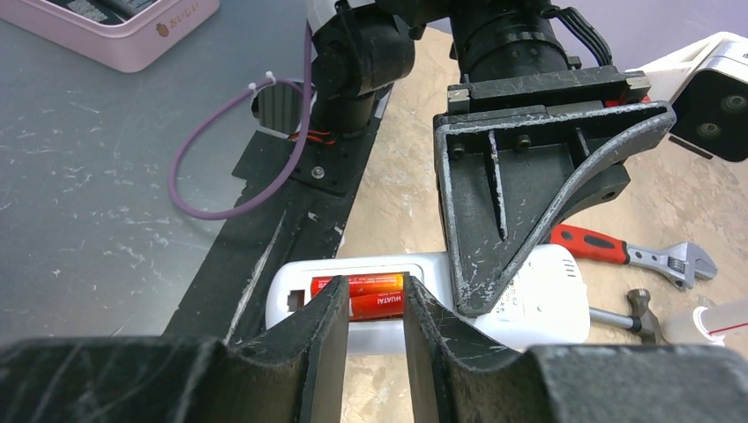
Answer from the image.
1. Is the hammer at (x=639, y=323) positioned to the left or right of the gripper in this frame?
Right
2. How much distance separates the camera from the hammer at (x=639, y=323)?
38.5 cm
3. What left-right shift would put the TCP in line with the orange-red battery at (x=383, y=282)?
0.3 cm right
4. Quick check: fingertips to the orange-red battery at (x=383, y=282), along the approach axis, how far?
1.0 cm
